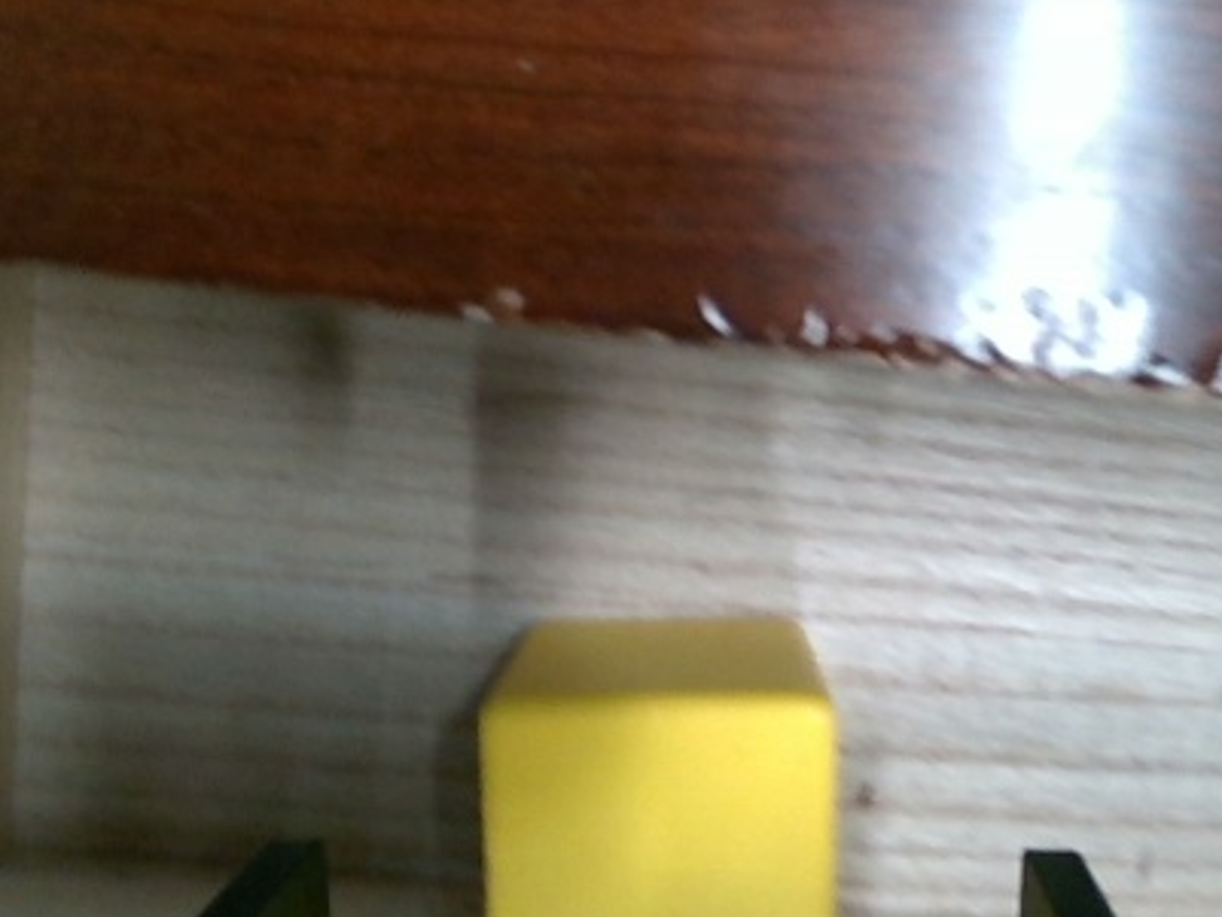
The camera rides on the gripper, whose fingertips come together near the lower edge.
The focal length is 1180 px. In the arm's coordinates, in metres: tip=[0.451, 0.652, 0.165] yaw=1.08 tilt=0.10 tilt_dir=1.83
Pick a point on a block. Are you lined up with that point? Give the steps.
Block: pixel (659, 814)
Going straight down, the gripper lands at: (685, 873)
Gap right in the picture ≈ -0.004 m
Gap up in the picture ≈ 0.009 m
Picture right, in the arm's axes = (cos(yaw), sin(yaw)) = (cos(1.08), sin(1.08)) = (0.471, 0.882)
Picture up, in the arm's axes = (-sin(yaw), cos(yaw)) = (-0.882, 0.471)
Move = gap right × picture right + gap up × picture up = -0.004 × (0.471, 0.882) + 0.009 × (-0.882, 0.471) = (-0.010, 0.001) m
Target = tip + move = (0.451, 0.652) + (-0.010, 0.001) = (0.441, 0.653) m
Length of the move = √((-0.010)² + 0.001²) = 0.010 m
Lined up (within 0.02 m)? 0.010 < 0.02, so yes
